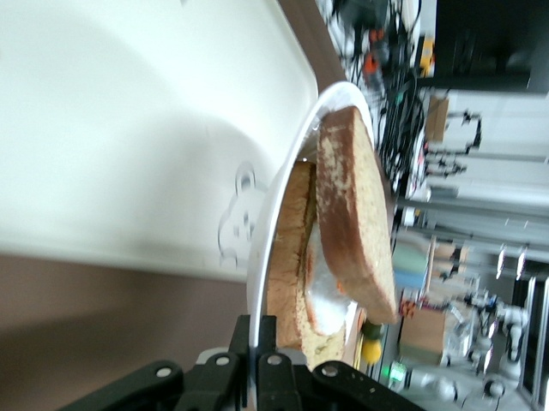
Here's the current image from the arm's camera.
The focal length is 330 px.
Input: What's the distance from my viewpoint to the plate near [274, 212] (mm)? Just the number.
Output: 133
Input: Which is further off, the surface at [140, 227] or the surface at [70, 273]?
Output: surface at [140, 227]
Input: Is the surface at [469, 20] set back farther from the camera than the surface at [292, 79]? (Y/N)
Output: Y
